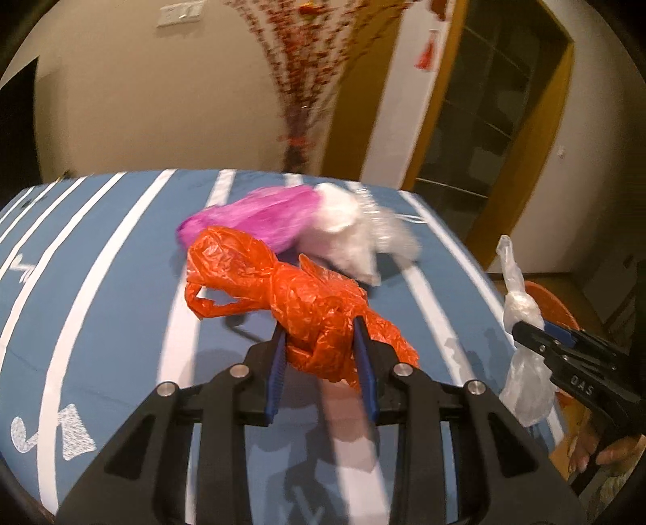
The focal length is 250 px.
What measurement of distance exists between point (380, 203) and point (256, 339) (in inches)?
14.01

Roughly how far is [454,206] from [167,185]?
165.1cm

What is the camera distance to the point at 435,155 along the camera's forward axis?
48.05 inches

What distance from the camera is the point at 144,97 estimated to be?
55.3cm

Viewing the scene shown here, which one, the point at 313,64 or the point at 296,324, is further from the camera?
the point at 313,64

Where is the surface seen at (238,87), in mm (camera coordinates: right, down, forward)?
(-275, -588, 640)

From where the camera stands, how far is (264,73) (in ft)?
2.048

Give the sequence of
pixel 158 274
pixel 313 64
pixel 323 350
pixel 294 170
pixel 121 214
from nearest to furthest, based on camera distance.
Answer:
pixel 323 350 < pixel 158 274 < pixel 121 214 < pixel 313 64 < pixel 294 170

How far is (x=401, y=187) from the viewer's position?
1.001 metres

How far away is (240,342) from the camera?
0.638 feet

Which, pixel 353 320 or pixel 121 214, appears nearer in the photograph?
pixel 353 320

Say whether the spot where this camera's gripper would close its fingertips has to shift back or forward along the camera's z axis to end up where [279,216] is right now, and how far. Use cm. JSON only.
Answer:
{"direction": "forward", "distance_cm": 8.8}

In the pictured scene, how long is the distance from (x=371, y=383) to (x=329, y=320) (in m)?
0.038

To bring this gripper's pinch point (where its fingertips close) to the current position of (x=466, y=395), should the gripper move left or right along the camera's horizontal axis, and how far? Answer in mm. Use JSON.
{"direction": "right", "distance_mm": 45}

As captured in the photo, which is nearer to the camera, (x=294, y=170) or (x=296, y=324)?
(x=296, y=324)

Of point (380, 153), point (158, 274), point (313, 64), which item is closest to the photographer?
point (158, 274)

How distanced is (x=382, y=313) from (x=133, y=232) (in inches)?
13.11

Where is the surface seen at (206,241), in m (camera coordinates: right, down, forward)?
(-0.063, -0.013, 0.126)

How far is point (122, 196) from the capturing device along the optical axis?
32.4 cm

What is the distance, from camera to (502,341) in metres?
0.249

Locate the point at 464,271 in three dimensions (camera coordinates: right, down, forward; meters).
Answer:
(0.226, 0.011, 0.347)

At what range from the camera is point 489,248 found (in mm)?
1474

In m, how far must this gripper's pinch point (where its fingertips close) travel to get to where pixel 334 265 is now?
0.156

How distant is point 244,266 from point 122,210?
1.102 feet

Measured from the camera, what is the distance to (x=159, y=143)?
0.687m

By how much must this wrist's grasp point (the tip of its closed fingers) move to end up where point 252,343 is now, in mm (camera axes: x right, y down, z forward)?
(-58, 31, 66)

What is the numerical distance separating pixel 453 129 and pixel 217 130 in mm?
1218
